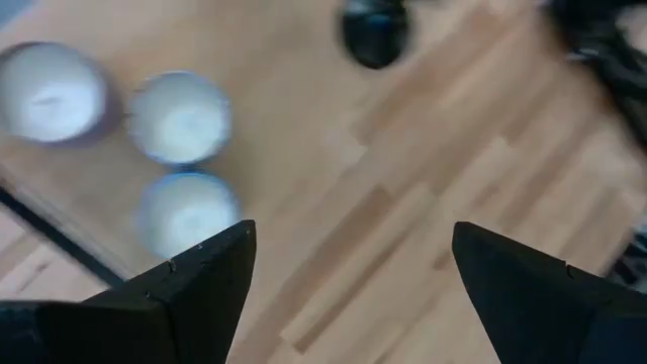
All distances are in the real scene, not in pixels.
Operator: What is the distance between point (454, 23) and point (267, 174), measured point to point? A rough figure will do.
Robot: Approx. 14 in
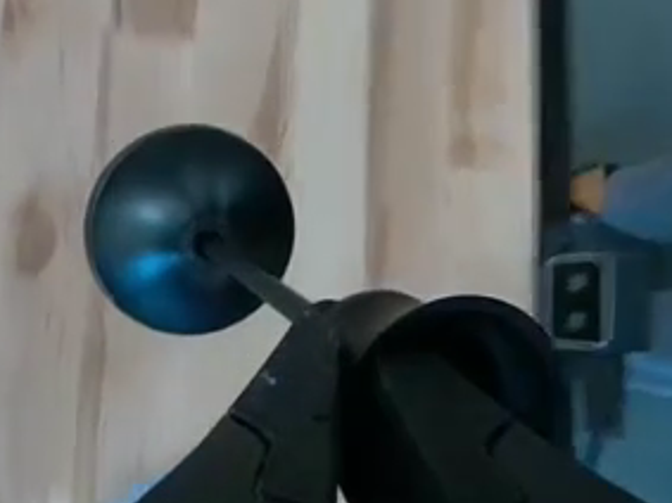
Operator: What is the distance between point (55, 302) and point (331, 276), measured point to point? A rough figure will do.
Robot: Approx. 5 in
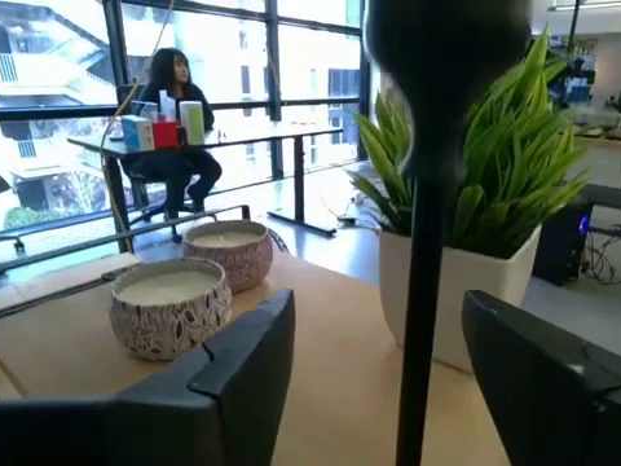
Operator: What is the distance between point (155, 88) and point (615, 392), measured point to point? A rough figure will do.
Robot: Approx. 117 in
